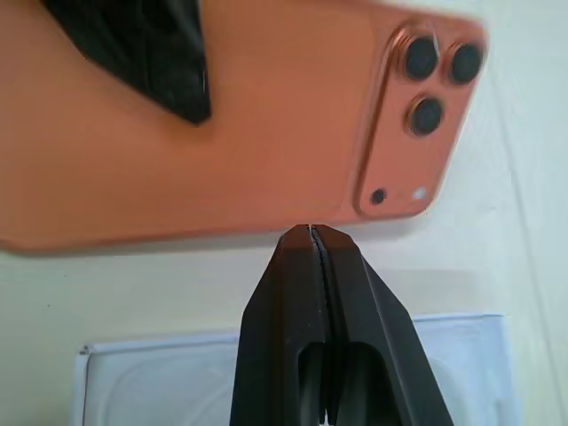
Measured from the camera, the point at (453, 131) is 6 in away.
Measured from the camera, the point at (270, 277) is 3 in away.
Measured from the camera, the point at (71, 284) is 5 in away.
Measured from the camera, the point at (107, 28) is 3 in away.
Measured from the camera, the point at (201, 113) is 4 in away.
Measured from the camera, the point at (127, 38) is 3 in away.
